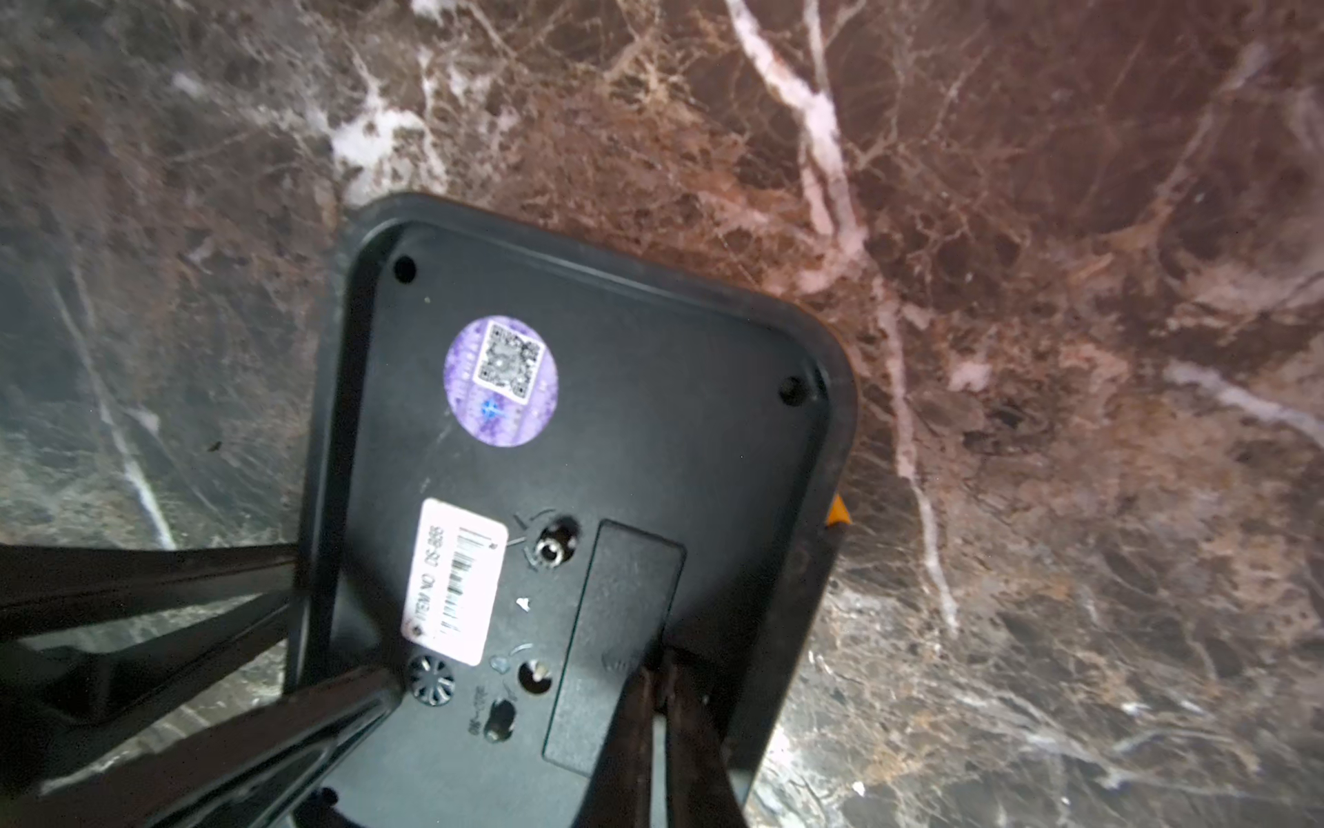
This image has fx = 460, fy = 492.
Q: Please tell me how long the closed battery cover at (615, 629) is.
A: 5.3 centimetres
Q: I'm about to grab the closed battery cover at (615, 629). How wide is it?
A: 1.5 centimetres
